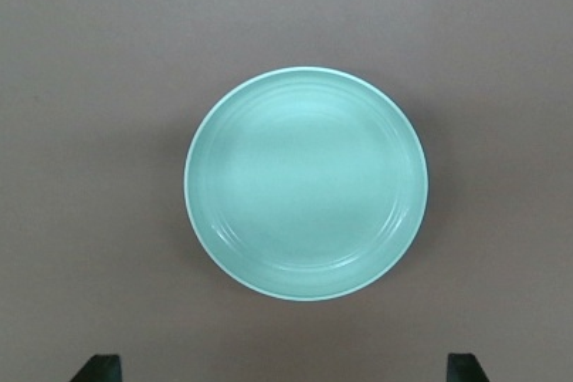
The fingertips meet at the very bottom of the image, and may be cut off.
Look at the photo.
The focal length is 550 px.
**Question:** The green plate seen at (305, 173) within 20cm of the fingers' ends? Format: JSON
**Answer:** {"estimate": false}

